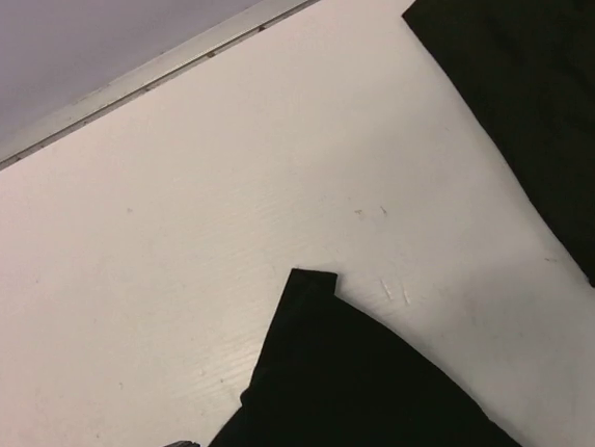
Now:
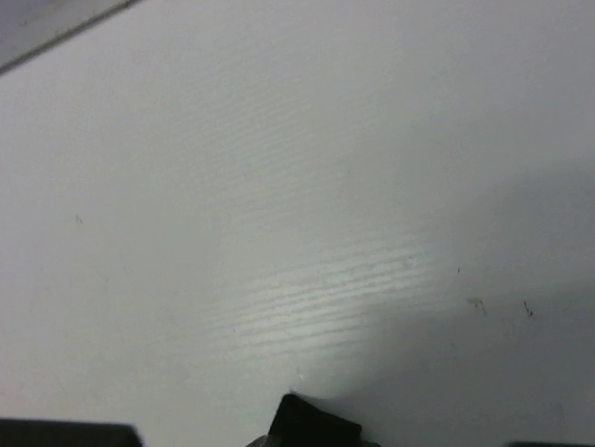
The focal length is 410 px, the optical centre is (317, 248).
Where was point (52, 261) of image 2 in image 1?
[114, 207]
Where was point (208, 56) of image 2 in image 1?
[204, 77]
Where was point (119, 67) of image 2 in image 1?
[151, 89]
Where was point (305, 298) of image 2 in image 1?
[271, 195]
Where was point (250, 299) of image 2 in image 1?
[240, 203]
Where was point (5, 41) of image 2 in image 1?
[76, 84]
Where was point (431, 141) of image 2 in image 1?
[325, 104]
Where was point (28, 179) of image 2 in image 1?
[95, 161]
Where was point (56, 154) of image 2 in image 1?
[113, 143]
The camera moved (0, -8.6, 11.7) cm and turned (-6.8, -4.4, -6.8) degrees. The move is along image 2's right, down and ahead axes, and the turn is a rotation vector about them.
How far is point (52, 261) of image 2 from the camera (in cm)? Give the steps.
Same point in image 1: (114, 207)
Lens distortion: small
Without the rotation = (114, 207) rotated by (6.8, 4.4, 6.8) degrees = (157, 138)
Disparity in y = 138 − 261 = -123 px
Pixels from centre = 138 − 248 = -110 px
Depth = (focal length × move down − pixels from centre × move ahead) / disparity = (410 × (-8.6) − (-110) × 11.7) / (-123) = (-3526 − (-1287)) / (-123) = -2239 / (-123) = 18.2 cm
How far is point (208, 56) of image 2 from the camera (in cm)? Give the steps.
Same point in image 1: (204, 77)
Lens distortion: small
Without the rotation = (204, 77) rotated by (6.8, 4.4, 6.8) degrees = (256, 9)
Disparity in x = 256 − 208 = 48 px
Pixels from centre = 256 − 317 = -61 px
Depth = (focal length × move right − pixels from centre × move ahead) / disparity = (410 × 0 − (-61) × 11.7) / 48 = (0 − (-713.7)) / 48 = 713.7 / 48 = 14.9 cm
